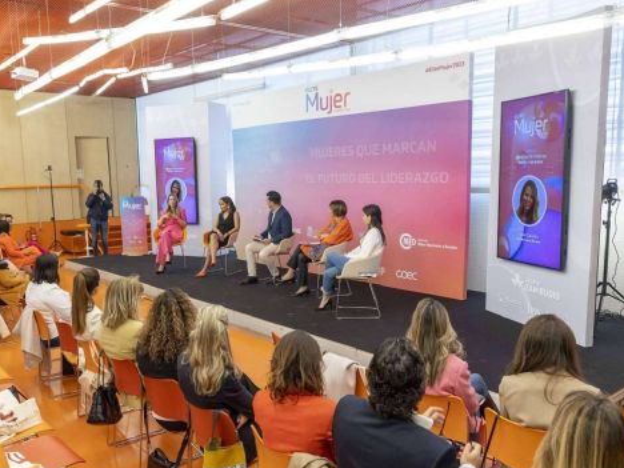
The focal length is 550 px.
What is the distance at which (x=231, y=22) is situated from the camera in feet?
26.0

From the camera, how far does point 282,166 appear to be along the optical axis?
29.3ft

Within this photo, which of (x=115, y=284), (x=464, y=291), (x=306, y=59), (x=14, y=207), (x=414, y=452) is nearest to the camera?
(x=414, y=452)

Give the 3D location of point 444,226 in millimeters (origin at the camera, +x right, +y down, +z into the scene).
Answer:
(1601, -93, 6853)

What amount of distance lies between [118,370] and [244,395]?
1.07 metres

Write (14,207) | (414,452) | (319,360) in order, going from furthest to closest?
(14,207) → (319,360) → (414,452)

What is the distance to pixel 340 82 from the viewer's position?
793cm

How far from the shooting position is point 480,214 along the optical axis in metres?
7.44

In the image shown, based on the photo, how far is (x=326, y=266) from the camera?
6515mm

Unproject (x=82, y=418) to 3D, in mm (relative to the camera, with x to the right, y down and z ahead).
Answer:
(-1796, 1437, 4177)

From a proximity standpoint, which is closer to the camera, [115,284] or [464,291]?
[115,284]

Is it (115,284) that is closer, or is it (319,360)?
(319,360)

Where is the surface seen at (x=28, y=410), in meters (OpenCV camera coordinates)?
(-1.68, 1.04, 3.15)

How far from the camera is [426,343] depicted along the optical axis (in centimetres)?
296

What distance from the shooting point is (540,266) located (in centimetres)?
539

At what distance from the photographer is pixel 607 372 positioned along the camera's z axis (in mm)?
4293

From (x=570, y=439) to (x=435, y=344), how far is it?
1.56 meters

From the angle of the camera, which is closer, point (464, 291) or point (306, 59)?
point (464, 291)

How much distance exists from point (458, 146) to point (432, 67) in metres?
1.04

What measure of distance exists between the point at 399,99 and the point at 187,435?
5.39 metres

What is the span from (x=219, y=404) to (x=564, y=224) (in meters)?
3.67

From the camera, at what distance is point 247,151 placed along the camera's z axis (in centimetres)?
963

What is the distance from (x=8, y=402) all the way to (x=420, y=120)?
18.2 ft
